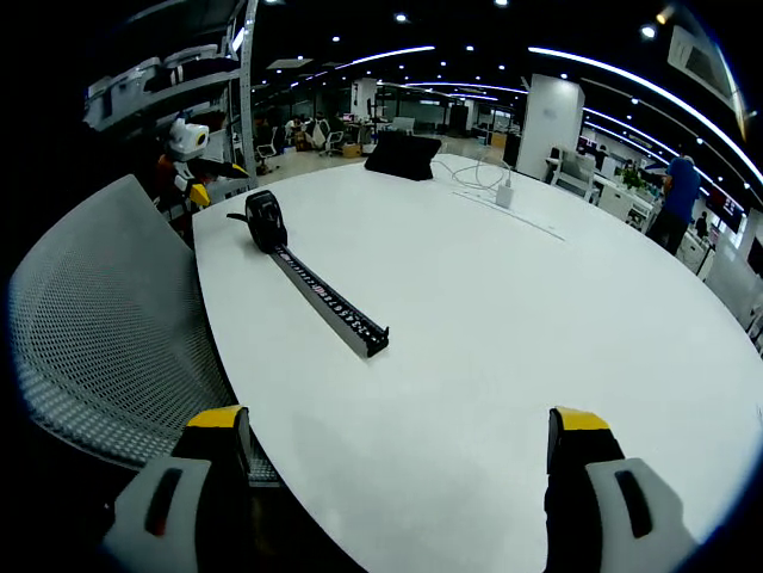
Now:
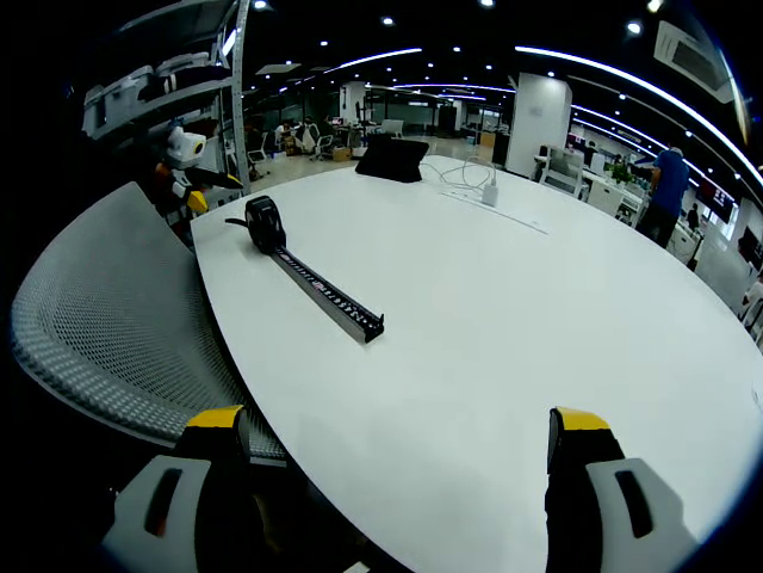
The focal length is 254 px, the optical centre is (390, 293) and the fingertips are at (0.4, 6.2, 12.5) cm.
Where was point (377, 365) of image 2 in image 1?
[379, 381]
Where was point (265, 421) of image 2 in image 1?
[255, 440]
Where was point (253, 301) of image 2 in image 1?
[249, 304]
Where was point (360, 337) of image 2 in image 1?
[363, 351]
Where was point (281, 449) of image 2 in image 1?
[273, 471]
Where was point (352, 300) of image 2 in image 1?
[354, 308]
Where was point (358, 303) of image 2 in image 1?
[361, 312]
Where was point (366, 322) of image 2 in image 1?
[369, 335]
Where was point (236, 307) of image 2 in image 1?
[231, 310]
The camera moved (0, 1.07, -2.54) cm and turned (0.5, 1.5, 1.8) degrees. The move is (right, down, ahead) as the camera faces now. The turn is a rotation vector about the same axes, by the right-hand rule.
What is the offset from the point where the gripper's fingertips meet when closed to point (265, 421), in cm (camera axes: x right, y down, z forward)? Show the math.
Same point in image 1: (255, 440)
Lens distortion: too large to triangulate
Depth by eye ≈ 17.9 cm
Right of the camera ≈ -10.7 cm
Down from the camera ≈ 11.0 cm
From the fingertips = (right, down, depth) − fingertips = (-10.7, 11.0, 17.9) − (0.4, 6.2, 12.5) = (-11.1, 4.8, 5.4) cm
Would the fingertips close on that exact spot? no
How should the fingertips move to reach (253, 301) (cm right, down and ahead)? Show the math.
Same point in image 1: (249, 304)
Lens distortion: too large to triangulate
Depth by eye ≈ 29.0 cm
Right of the camera ≈ -17.4 cm
Down from the camera ≈ 1.0 cm
From the fingertips = (right, down, depth) − fingertips = (-17.4, 1.0, 29.0) − (0.4, 6.2, 12.5) = (-17.8, -5.2, 16.5) cm
Would the fingertips close on that exact spot? no
